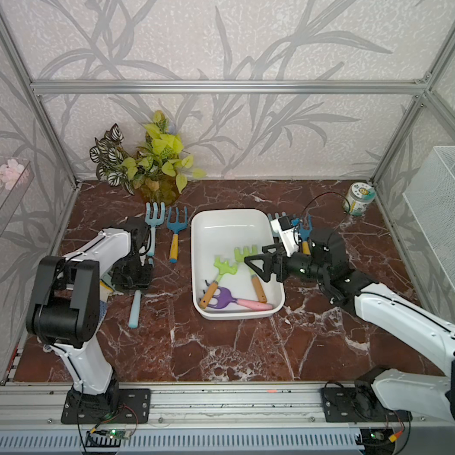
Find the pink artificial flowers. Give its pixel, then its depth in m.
(11, 173), 0.772 m
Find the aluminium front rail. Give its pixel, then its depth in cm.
(8, 407), 76.9 cm
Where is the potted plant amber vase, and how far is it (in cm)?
(157, 173), 100.8 cm
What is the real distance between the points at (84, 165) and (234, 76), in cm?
65.7
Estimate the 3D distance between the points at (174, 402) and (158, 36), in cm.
94.5
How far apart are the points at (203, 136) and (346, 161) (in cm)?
56.0
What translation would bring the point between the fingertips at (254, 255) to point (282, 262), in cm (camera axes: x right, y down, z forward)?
5.0, 0.2, -9.8
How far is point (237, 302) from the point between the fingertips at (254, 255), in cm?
17.8
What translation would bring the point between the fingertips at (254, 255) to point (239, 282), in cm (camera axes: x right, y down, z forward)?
-2.5, 10.5, 15.2
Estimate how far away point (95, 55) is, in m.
0.91
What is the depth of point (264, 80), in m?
0.97
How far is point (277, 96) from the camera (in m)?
1.02
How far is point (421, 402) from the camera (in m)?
0.54
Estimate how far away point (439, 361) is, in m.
0.46
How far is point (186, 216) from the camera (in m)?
1.12
